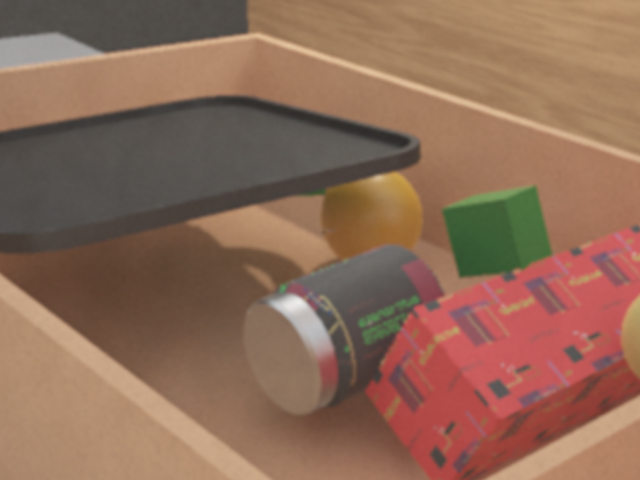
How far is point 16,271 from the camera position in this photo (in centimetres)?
78.8

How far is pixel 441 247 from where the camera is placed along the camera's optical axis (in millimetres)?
837

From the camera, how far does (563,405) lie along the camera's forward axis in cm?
55.3

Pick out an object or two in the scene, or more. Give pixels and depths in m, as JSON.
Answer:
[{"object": "box", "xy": [520, 354], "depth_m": 0.530}, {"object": "tray", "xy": [141, 168], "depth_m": 0.695}, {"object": "block", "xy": [496, 232], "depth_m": 0.577}, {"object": "jar", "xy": [334, 326], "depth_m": 0.547}]

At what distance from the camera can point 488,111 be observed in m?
0.769

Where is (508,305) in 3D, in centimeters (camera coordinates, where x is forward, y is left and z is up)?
(55.1, -9.7, -3.3)

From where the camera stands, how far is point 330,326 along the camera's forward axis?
0.548 meters

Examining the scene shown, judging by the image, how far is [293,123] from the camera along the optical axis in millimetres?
792

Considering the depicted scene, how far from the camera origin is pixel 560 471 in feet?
1.215

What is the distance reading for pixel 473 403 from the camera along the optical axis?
1.670ft

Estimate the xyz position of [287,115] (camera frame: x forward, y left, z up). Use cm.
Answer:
(81.7, 2.3, 9.2)

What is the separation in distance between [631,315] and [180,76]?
0.509m
